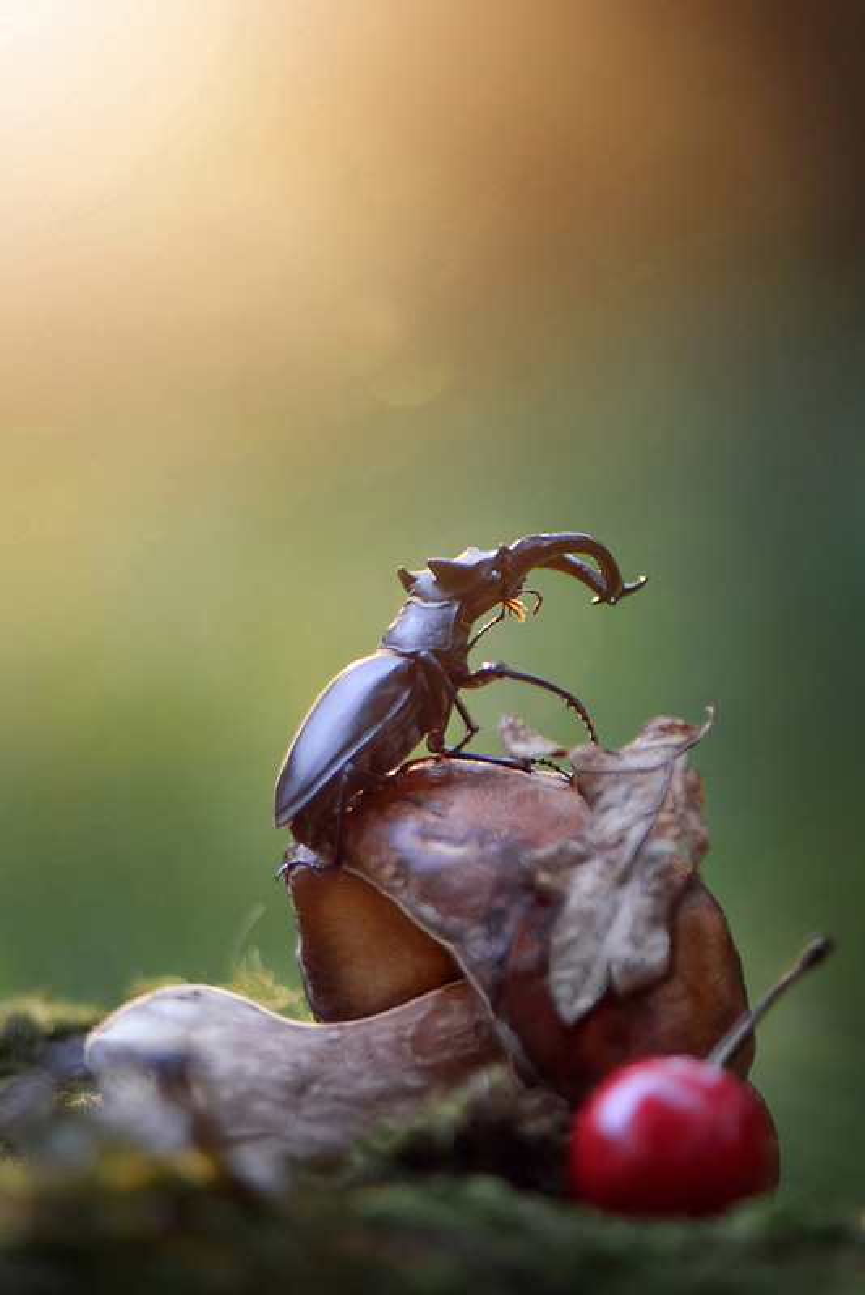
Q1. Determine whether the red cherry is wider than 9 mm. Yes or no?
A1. yes

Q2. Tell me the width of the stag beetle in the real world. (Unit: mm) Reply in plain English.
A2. About 24 mm, judging by the image.

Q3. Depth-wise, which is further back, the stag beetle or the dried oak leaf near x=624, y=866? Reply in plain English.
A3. The stag beetle is farther.

